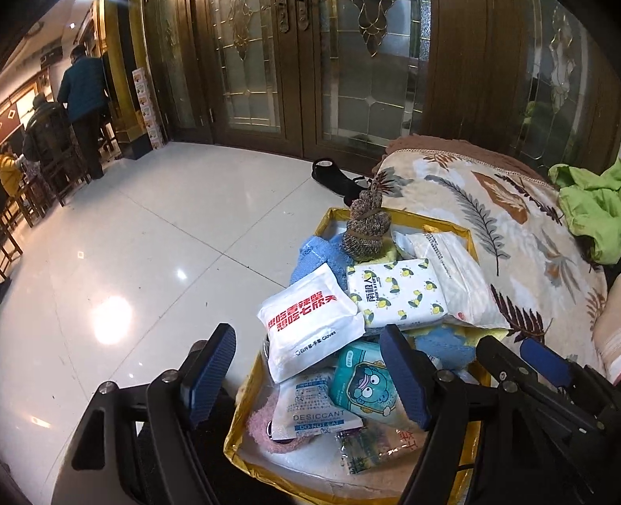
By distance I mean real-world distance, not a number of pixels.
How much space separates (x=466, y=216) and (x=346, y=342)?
31.2 centimetres

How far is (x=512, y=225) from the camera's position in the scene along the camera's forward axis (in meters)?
0.314

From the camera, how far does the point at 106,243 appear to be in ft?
3.140

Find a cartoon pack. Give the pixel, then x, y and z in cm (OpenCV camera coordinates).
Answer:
(365, 385), at (4.0, 9.5, 15.1)

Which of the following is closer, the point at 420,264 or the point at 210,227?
the point at 420,264

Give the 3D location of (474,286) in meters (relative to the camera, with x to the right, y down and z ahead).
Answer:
(0.133, 0.026, 0.164)

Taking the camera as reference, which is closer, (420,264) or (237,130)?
(420,264)

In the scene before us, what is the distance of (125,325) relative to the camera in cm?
65.0

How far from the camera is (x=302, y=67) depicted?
969 millimetres

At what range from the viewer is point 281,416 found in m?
0.145

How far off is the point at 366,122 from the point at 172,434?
124.8cm

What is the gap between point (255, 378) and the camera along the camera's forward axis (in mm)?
173

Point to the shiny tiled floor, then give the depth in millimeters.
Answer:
(133, 252), 895 millimeters

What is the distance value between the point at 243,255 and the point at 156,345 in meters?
0.441

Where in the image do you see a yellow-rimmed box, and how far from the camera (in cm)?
(436, 223), 26.0 cm

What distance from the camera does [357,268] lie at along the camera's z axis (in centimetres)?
18.6

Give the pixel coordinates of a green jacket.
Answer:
(589,208)

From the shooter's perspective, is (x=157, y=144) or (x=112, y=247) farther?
(x=157, y=144)

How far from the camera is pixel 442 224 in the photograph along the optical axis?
0.258 metres

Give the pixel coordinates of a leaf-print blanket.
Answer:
(507, 240)

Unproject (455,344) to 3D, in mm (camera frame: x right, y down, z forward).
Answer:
(103, 64, 141)

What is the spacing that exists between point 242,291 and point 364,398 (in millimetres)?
654

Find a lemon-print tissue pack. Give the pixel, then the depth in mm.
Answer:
(396, 297), 163 mm
